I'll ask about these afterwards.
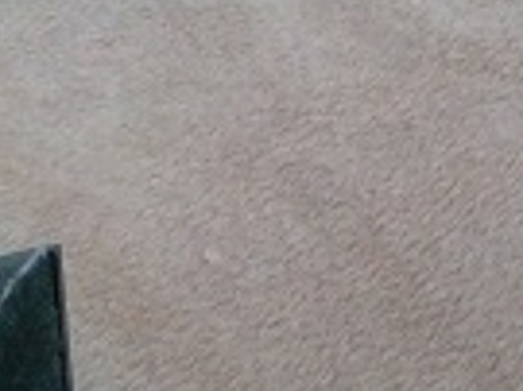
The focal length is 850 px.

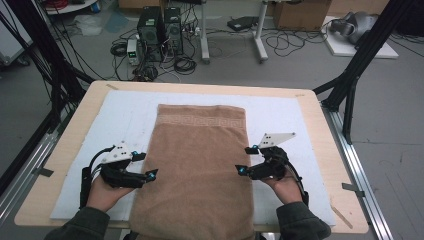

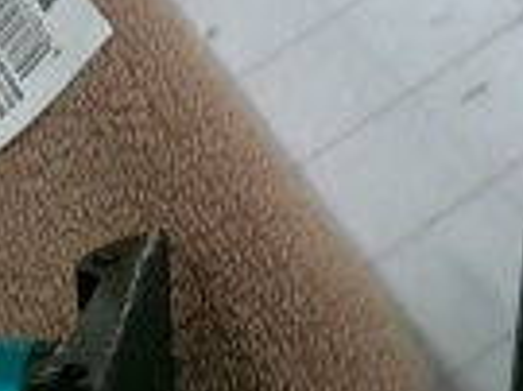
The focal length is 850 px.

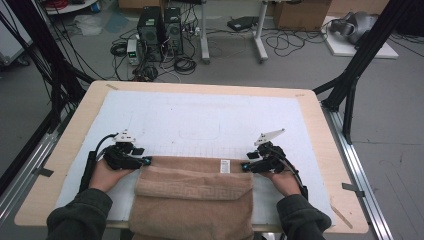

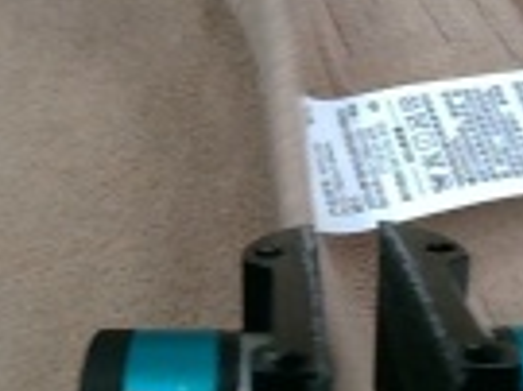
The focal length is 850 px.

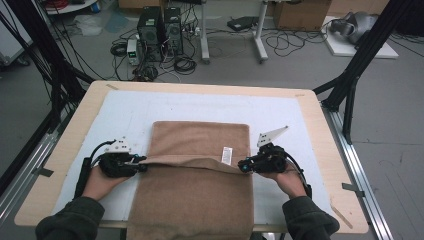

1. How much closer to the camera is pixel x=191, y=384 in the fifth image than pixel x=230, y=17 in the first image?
19cm
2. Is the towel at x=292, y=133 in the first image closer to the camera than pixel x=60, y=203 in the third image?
No
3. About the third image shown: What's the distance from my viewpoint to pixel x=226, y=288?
10cm
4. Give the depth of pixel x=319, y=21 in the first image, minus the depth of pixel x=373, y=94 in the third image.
13cm
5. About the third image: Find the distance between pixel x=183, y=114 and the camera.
11cm
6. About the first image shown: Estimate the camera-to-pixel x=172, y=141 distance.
24cm
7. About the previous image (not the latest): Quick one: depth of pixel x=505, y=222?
16cm
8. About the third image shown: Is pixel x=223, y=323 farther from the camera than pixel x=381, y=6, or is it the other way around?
Pixel x=381, y=6
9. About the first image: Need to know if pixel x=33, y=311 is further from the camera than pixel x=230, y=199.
No
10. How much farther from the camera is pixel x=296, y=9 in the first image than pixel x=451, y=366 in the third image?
16cm
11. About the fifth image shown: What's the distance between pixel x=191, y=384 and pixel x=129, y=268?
11cm
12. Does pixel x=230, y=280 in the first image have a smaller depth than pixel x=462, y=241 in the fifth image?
No
